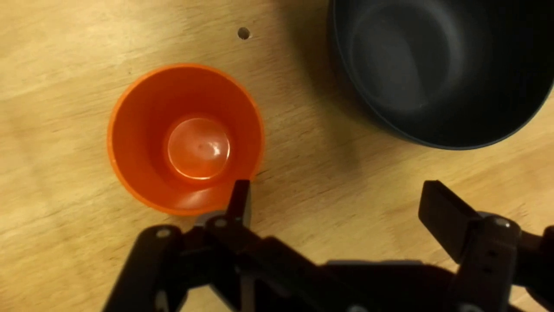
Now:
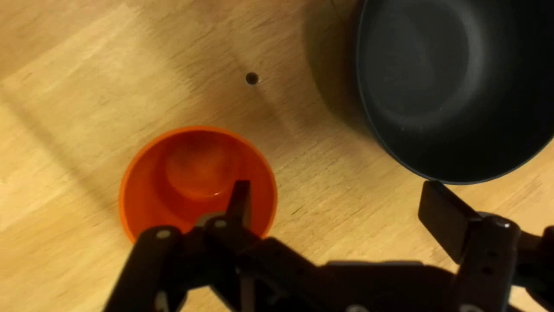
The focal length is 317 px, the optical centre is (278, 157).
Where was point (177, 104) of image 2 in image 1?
[169, 38]
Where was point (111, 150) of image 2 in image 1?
[96, 62]
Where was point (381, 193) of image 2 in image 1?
[353, 177]
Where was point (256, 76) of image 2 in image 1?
[248, 32]
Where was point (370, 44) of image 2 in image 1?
[357, 30]
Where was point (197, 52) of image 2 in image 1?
out of view
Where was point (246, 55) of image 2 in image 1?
[243, 12]
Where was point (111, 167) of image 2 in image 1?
[90, 78]
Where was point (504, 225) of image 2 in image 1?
on the gripper
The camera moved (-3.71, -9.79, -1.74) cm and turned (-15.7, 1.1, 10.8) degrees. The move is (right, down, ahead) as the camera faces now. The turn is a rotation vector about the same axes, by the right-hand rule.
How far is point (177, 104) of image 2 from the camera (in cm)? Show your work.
Match in image 1: (169, 38)
Lens distortion: small
Corrected for the turn = (169, 38) rotated by (15.7, -1.1, -10.8) degrees = (113, -48)
Disparity in y = -48 − 104 = -152 px
Pixels from centre = -48 − 157 = -205 px
Depth = (focal length × move down − pixels from centre × move ahead) ÷ disparity = (317 × (-9.79) − (-205) × (-1.74)) ÷ (-152) = (-3103.43 − 356.7) ÷ (-152) = -3460.13 ÷ (-152) = 22.8 cm
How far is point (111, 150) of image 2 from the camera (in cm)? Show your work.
Match in image 1: (96, 62)
Lens distortion: small
Corrected for the turn = (96, 62) rotated by (15.7, -1.1, -10.8) degrees = (41, -2)
Disparity in y = -2 − 150 = -152 px
Pixels from centre = -2 − 157 = -159 px
Depth = (focal length × move down − pixels from centre × move ahead) ÷ disparity = (317 × (-9.79) − (-159) × (-1.74)) ÷ (-152) = (-3103.43 − 276.66) ÷ (-152) = -3380.09 ÷ (-152) = 22.2 cm
